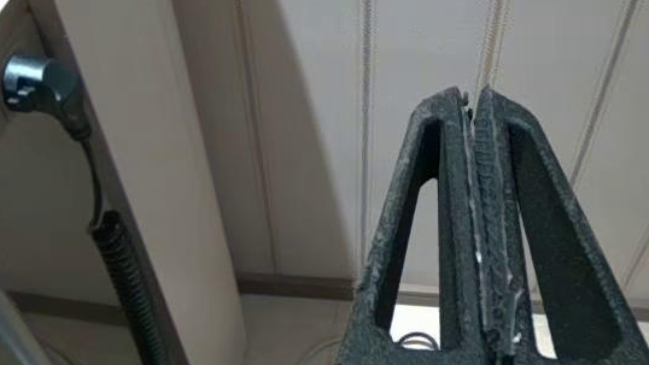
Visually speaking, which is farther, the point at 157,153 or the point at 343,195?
the point at 343,195

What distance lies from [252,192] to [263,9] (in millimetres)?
291

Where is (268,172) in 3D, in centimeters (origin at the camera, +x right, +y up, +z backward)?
(-6.1, 1.2, -88.9)

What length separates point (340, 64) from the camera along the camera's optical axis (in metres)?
0.728

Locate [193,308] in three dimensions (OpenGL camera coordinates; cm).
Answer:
(-12.8, -12.5, -79.8)

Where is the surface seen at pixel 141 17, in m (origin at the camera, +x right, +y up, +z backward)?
(-0.133, 0.122, -0.582)

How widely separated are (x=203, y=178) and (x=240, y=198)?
14.4cm

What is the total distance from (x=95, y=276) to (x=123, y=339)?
100 mm

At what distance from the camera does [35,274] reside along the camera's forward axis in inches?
43.29

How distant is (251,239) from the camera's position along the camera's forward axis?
1017 mm

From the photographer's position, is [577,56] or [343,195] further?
[343,195]

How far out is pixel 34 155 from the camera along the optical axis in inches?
34.25

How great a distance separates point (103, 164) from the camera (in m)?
0.551

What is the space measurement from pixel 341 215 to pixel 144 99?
0.378m

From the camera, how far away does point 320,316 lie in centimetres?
112.0

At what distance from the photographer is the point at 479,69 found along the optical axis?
0.697 metres

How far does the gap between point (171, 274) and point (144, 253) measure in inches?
3.13

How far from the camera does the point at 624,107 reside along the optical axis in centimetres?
70.0

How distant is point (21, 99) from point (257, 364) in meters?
0.715

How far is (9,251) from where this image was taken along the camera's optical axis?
3.480 ft
